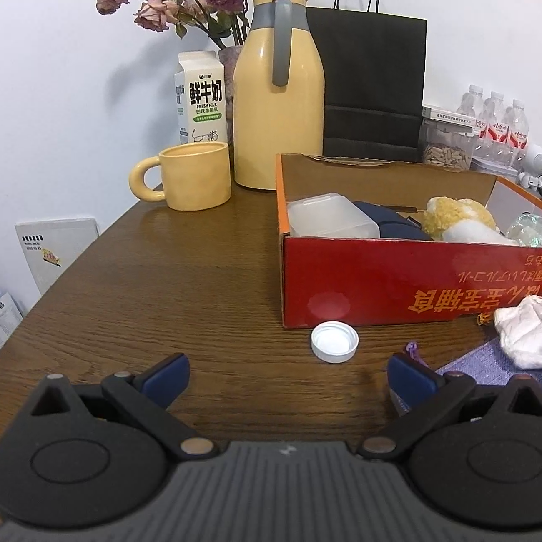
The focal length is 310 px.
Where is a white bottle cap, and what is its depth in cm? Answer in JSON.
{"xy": [333, 339], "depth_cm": 19.3}
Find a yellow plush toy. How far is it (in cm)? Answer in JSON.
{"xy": [454, 221], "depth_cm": 25.7}
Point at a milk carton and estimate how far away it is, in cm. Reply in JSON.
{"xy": [199, 78], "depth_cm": 42.3}
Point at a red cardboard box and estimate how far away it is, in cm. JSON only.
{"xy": [352, 281], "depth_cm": 18.7}
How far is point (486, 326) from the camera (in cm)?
21.1
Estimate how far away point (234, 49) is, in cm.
42.9
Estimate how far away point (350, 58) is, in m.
0.447
